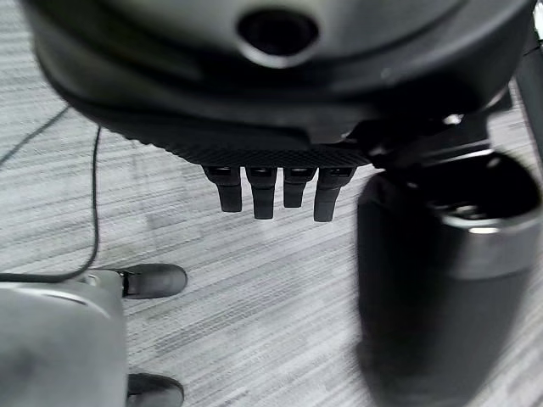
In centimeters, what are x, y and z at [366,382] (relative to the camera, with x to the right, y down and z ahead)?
(3.5, 7.2, 11.0)

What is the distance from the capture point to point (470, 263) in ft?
0.203

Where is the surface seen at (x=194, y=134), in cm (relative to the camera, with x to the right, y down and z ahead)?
(-2.3, -2.0, 6.7)

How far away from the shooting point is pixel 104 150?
52.3 cm

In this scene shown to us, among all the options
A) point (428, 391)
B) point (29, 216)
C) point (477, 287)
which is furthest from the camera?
point (29, 216)

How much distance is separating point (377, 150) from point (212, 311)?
1.909 feet

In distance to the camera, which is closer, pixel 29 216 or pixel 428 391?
pixel 428 391

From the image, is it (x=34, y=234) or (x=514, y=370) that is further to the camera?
(x=514, y=370)

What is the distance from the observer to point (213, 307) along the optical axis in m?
0.571

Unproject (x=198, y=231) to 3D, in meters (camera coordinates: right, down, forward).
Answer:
(-0.188, 0.041, 0.571)

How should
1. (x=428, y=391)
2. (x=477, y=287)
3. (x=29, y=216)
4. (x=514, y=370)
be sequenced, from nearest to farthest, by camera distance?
(x=477, y=287), (x=428, y=391), (x=29, y=216), (x=514, y=370)

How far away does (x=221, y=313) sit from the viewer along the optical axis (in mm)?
576

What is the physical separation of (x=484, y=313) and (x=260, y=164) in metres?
0.081

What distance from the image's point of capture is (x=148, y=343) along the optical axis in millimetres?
518

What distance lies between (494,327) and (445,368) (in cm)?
2.0

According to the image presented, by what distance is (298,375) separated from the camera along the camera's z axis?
637mm

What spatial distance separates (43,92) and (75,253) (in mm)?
313

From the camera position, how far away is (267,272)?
2.050 feet

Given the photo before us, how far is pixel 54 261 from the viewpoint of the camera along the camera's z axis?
1.582 ft

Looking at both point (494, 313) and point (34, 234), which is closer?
point (494, 313)

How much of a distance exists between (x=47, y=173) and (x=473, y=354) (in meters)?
0.656

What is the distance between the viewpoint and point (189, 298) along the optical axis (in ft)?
1.820

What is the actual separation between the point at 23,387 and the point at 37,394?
0.011 m
